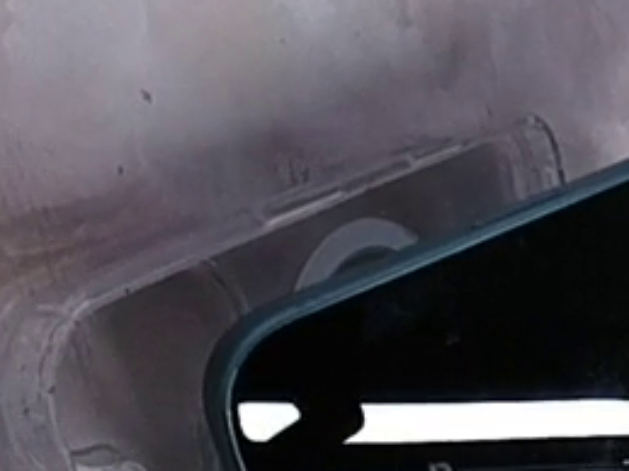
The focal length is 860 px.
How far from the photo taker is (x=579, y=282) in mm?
131

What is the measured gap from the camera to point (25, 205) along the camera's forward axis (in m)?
0.114

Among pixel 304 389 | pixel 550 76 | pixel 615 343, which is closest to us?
pixel 304 389

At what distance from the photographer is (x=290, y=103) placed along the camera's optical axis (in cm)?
15.6

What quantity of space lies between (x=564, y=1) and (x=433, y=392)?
6.99 inches

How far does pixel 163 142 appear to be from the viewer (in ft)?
0.438

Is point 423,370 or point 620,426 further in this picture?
point 620,426

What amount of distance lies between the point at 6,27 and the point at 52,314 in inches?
1.57

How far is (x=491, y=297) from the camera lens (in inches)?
4.82

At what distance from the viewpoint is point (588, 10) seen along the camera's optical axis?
270 millimetres

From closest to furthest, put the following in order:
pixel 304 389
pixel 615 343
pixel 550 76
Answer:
1. pixel 304 389
2. pixel 615 343
3. pixel 550 76

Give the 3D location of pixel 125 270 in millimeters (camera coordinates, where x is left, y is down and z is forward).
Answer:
(28, 5, 126)

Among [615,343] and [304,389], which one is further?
[615,343]

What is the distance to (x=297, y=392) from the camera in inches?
4.29

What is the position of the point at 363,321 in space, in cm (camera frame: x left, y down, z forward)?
(-0.6, 1.1, 11.2)

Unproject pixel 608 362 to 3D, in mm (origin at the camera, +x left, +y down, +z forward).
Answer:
(-49, 21, 136)

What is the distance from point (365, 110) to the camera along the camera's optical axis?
0.174 meters

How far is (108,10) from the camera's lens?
127 millimetres

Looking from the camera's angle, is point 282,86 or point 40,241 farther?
point 282,86

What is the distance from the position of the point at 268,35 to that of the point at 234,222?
0.118 feet

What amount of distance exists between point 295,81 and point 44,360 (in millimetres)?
71

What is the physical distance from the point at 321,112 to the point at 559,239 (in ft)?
0.183

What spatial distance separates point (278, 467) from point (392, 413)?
0.060 ft
